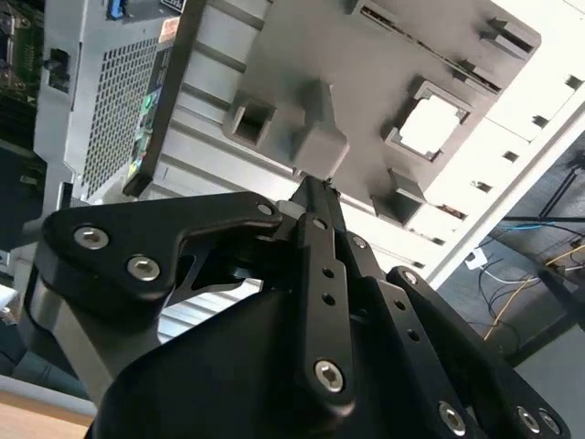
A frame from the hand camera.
I'd like the distance from the camera to the spot at (518, 124). Report lengths in centimetres. Digits only. -> 34.7
Judging by depth only, is the spot at (273, 93) nearer to the viewer than the spot at (507, 255)? -> yes
how far the spot at (341, 301) from the spot at (441, 123)
Report lengths in centimetres. Digits only. -> 29.2
Say the depth of the spot at (462, 422). Report lengths in centimetres. Digits only. -> 6.5
What depth does the camera see the spot at (398, 60) at, in centimetres? Digits only. -> 31.6
